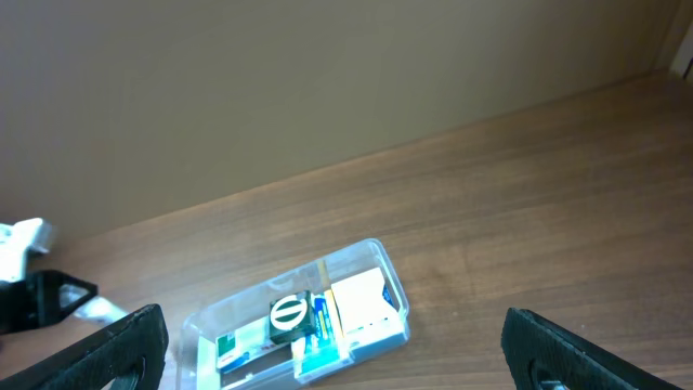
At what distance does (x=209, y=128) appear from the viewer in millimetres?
721

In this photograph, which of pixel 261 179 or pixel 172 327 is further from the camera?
pixel 261 179

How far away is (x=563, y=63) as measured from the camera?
0.662m

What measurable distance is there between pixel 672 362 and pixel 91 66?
936 millimetres

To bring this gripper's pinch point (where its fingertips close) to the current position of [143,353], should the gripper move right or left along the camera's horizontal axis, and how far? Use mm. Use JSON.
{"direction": "left", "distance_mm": 47}

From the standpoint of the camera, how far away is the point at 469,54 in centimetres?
63.9

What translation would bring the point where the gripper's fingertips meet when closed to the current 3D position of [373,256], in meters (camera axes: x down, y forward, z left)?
(0.060, 0.439, -0.046)

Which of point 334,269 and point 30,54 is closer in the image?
point 334,269

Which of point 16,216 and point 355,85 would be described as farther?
point 16,216

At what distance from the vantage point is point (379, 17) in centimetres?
58.5

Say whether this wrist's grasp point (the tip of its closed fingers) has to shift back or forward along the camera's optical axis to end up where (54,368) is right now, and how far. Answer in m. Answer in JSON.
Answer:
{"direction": "back", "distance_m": 0.035}

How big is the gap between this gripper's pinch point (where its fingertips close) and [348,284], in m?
0.450

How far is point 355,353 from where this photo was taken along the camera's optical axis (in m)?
0.467

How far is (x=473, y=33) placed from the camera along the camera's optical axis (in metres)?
0.612

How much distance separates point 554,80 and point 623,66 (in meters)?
0.127

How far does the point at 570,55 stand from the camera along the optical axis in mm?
652

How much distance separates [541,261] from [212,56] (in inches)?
24.75

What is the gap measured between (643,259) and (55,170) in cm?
109.7

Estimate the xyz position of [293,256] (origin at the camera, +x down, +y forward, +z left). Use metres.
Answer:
(0.118, 0.663, 0.093)

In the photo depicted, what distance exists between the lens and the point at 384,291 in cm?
50.4

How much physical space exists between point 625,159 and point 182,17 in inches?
30.05

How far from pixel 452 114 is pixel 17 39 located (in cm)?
78.5

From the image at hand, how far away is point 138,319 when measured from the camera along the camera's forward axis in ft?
0.266

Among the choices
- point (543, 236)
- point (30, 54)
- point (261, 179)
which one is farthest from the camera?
point (261, 179)

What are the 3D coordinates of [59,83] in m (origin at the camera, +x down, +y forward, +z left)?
(-0.200, 0.635, 0.518)

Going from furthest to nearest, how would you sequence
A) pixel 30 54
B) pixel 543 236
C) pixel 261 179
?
pixel 261 179 > pixel 30 54 > pixel 543 236

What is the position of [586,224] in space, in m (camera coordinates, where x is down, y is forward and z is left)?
(0.046, 0.521, -0.364)
